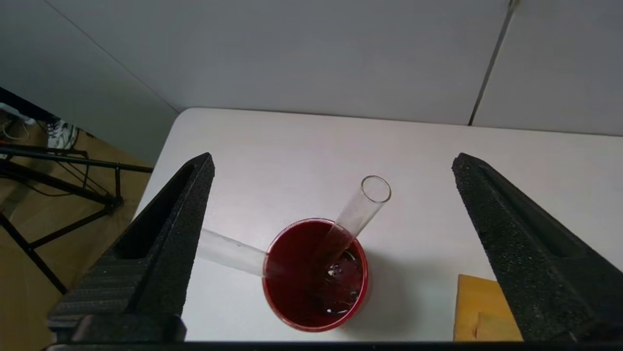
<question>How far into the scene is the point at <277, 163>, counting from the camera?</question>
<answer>It's roughly 0.393 m from the lens.</answer>
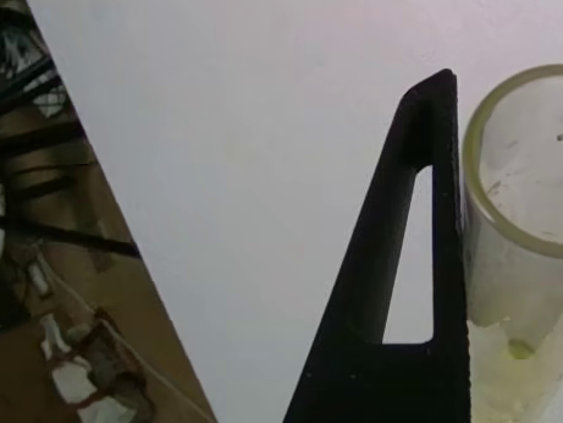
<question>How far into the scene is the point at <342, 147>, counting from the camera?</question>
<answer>It's roughly 0.318 m from the lens.</answer>
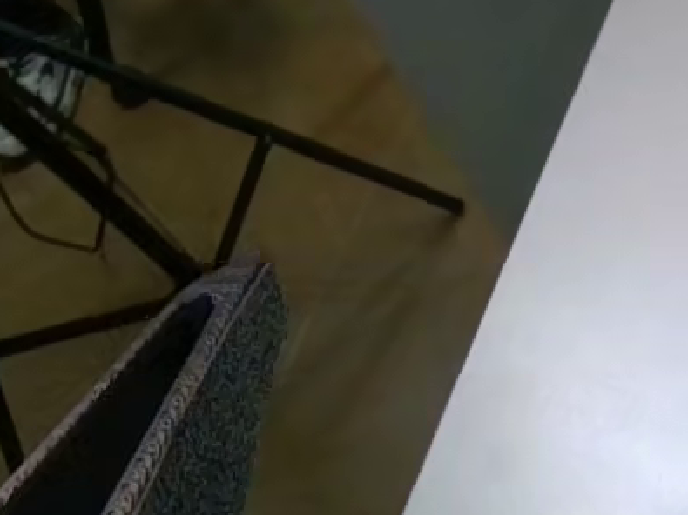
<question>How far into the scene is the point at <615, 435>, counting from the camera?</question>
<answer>It's roughly 0.469 m from the lens.</answer>
